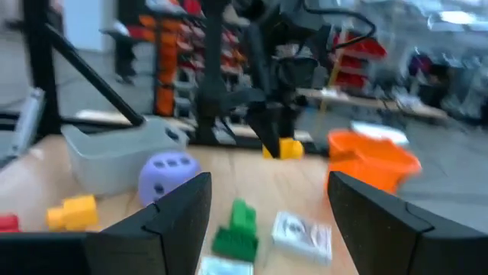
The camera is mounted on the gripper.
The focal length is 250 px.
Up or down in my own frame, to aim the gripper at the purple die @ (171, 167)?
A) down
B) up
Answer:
A
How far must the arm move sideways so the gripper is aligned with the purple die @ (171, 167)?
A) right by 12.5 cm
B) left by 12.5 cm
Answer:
B
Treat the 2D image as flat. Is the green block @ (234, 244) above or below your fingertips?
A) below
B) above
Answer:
A
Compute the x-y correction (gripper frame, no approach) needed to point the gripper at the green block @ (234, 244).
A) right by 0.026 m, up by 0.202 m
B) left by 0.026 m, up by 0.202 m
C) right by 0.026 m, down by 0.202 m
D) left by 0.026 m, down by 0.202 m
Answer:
D
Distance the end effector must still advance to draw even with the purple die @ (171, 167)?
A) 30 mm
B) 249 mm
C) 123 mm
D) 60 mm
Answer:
B
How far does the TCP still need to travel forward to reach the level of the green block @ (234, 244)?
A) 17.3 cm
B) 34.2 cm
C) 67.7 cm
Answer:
A
